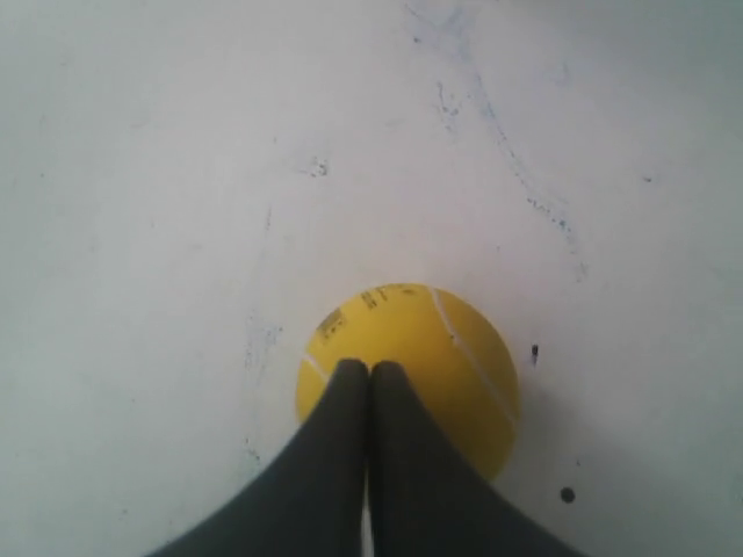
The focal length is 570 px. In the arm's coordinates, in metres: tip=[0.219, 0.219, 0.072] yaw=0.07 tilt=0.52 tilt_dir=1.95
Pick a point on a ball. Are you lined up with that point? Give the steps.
Ball: pixel (411, 318)
Spot straight below the gripper: (398, 381)
Gap right in the image ≈ 0.008 m
Gap up in the image ≈ 0.019 m
Image right, in the arm's axes = (cos(yaw), sin(yaw)) = (cos(0.07), sin(0.07)) = (0.998, 0.070)
Image up, in the arm's axes = (-sin(yaw), cos(yaw)) = (-0.070, 0.998)
Move = gap right * image right + gap up * image up = 0.008 * (0.998, 0.070) + 0.019 * (-0.070, 0.998) = (0.007, 0.020) m
Target = tip + move = (0.219, 0.219) + (0.007, 0.020) = (0.226, 0.239) m
Length of the move = sqrt(0.007^2 + 0.020^2) = 0.021 m
Lined up (within 0.02 m)? 0.021 >= 0.02, so no
